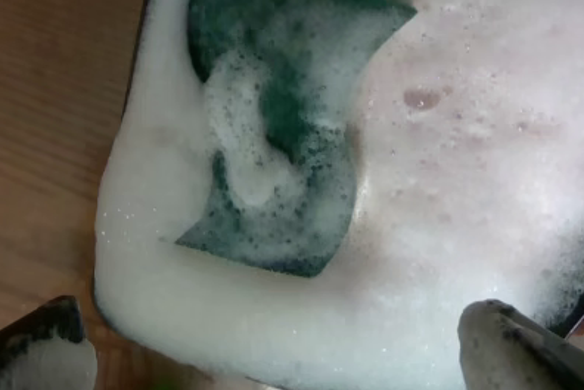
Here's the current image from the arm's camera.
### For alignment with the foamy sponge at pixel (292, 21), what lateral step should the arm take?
0.006 metres to the right

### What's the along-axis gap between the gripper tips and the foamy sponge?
0.085 metres

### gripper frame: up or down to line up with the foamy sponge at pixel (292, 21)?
up

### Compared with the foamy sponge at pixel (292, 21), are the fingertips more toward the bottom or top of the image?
bottom

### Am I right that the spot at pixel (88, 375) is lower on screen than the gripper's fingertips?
yes

